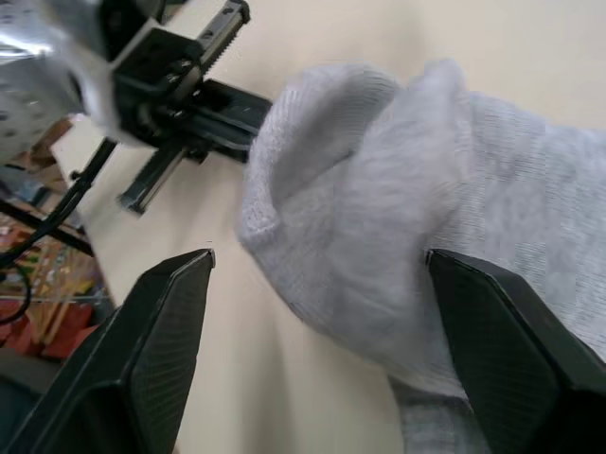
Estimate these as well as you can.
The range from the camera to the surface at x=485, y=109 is 5in.
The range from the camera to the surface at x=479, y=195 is 4in.
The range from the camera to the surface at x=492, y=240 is 4in.
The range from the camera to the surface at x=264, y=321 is 7in.
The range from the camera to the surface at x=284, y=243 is 4in.
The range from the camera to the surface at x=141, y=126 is 7in.
